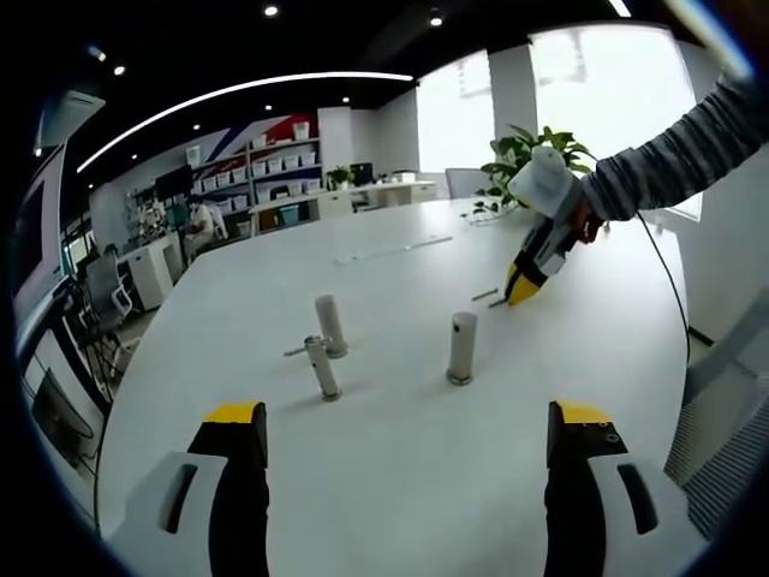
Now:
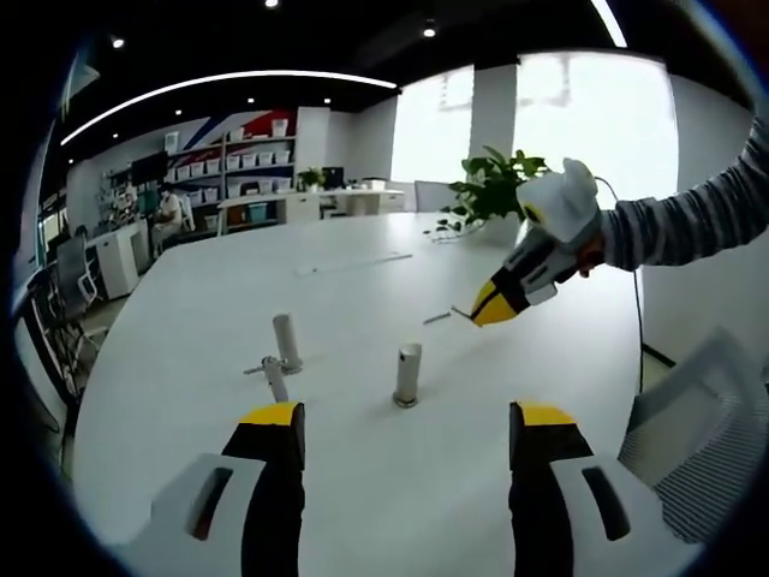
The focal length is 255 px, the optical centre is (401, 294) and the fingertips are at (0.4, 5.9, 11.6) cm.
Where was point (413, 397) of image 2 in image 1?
[468, 373]
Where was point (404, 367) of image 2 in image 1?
[458, 339]
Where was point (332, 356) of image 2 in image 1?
[379, 339]
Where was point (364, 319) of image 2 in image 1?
[410, 299]
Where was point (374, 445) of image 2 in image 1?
[428, 426]
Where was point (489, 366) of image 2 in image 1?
[535, 342]
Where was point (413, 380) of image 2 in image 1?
[468, 353]
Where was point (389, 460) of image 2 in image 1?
[445, 442]
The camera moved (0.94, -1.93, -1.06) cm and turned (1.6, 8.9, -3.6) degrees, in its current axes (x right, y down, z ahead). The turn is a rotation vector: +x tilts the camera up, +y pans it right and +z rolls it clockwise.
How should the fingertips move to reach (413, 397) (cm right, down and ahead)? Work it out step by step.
Match in image 1: (468, 373)
Lens distortion: too large to triangulate
Estimated depth ~ 23.0 cm
Right of the camera ~ 1.2 cm
Down from the camera ~ 9.8 cm
Offset = (right, down, depth) - fingertips = (1.2, 9.8, 23.0) - (0.4, 5.9, 11.6) = (0.8, 3.9, 11.4) cm
If I closed now, would that point be between the fingertips? no
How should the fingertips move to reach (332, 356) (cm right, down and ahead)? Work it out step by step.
Match in image 1: (379, 339)
Lens distortion: too large to triangulate
Estimated depth ~ 28.7 cm
Right of the camera ~ -8.2 cm
Down from the camera ~ 7.3 cm
Offset = (right, down, depth) - fingertips = (-8.2, 7.3, 28.7) - (0.4, 5.9, 11.6) = (-8.6, 1.4, 17.1) cm
If I closed now, would that point be between the fingertips? no
